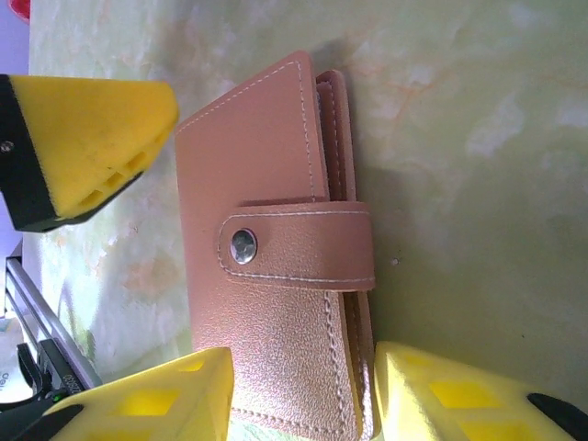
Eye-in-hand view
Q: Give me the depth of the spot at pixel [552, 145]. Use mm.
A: 72
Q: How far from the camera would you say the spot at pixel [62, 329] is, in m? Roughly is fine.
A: 0.31
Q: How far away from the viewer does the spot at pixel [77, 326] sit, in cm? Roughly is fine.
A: 28
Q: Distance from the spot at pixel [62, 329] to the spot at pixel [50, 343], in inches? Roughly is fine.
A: 1
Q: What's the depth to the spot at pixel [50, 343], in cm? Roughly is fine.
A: 33
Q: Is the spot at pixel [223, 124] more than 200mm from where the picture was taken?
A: No
